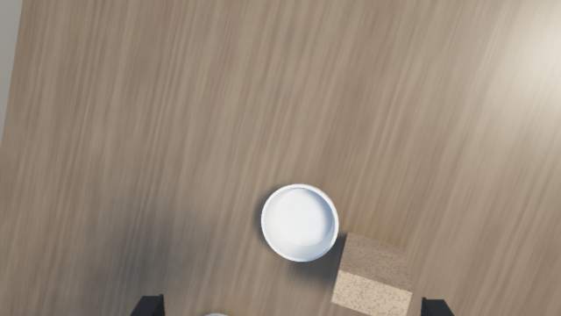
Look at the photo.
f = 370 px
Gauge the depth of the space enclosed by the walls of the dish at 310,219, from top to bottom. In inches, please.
0.9 inches

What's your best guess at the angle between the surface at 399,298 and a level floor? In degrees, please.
0°

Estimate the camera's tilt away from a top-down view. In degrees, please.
15°

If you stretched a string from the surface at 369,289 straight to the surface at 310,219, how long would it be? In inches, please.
4.4 inches

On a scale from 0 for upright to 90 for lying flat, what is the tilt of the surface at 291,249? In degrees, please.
14°

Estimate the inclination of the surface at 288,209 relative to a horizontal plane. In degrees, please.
0°

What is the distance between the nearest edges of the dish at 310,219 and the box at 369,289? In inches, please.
0.3 inches

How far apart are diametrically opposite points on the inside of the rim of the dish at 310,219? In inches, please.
2.7 inches

